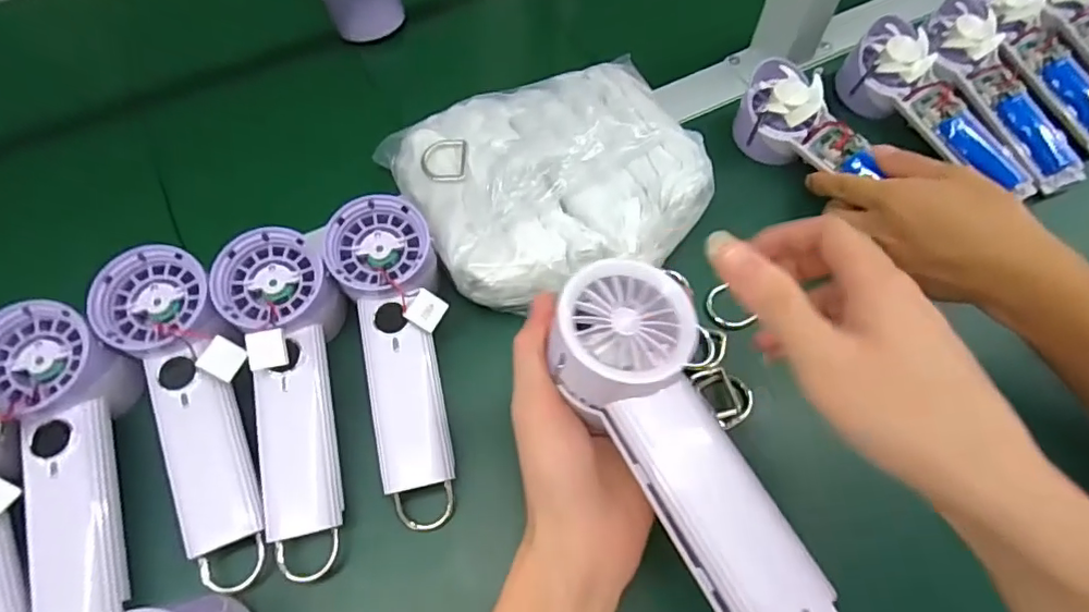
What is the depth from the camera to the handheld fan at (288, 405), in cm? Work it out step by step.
Edge pixels: (247, 231), (324, 576)
Real span parallel to the image plane ≈ 20.3 cm
Apparent span = sqrt((324 - 247)^2 + (576 - 231)^2) = 353 px
Focal length ≈ 600 px
Distance = focal length * real span / apparent span = 600 * 20.3 / 353 = 34.5 cm
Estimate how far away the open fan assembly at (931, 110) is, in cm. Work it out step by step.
Edge pixels: (835, 85), (1036, 189)
Real span parallel to the image plane ≈ 17.5 cm
Apparent span = sqrt((1036 - 835)^2 + (189 - 85)^2) = 226 px
Distance = focal length * real span / apparent span = 600 * 17.5 / 226 = 46.5 cm
